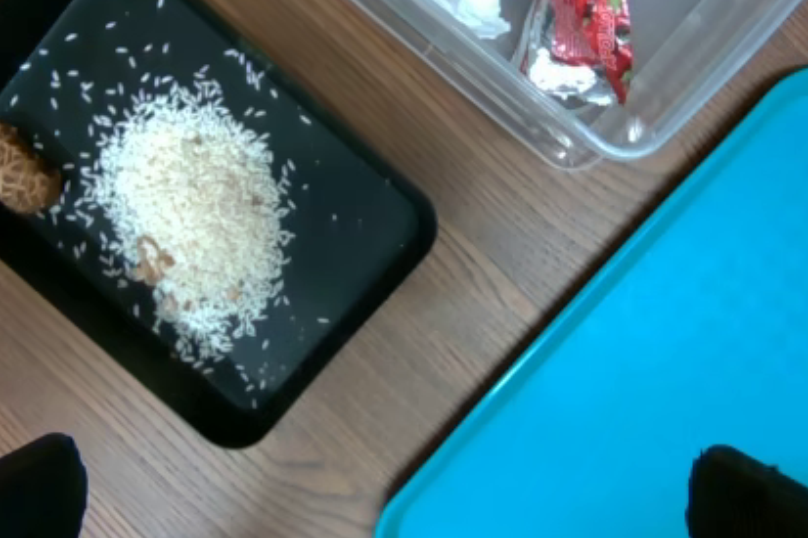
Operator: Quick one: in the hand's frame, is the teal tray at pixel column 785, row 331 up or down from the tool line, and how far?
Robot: down: 139 mm
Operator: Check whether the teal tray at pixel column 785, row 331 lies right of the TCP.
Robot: yes
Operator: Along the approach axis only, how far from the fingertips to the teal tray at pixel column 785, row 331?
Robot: around 246 mm
